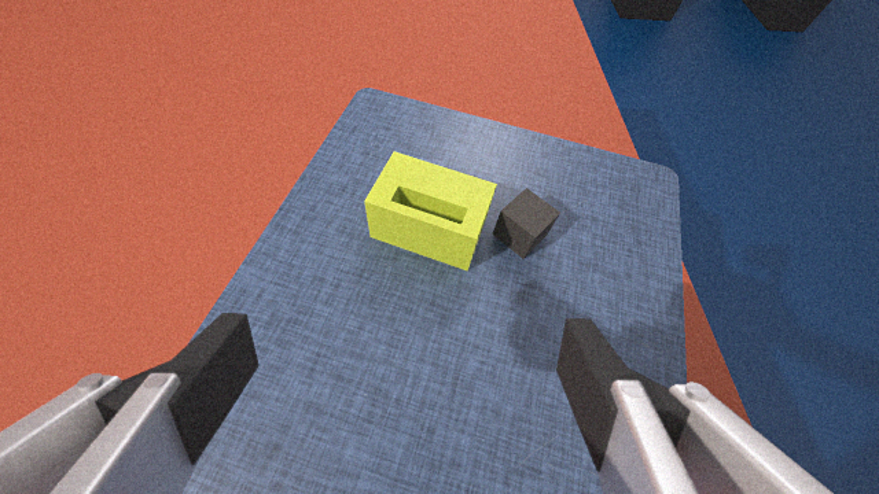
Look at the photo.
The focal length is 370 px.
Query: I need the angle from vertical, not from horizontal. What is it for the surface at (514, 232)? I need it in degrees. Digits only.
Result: 1
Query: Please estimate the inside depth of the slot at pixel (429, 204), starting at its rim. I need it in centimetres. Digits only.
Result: 2.2
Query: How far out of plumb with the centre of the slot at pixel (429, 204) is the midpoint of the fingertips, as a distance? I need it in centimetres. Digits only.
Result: 13.2
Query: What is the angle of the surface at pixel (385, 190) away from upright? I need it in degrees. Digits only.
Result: 89
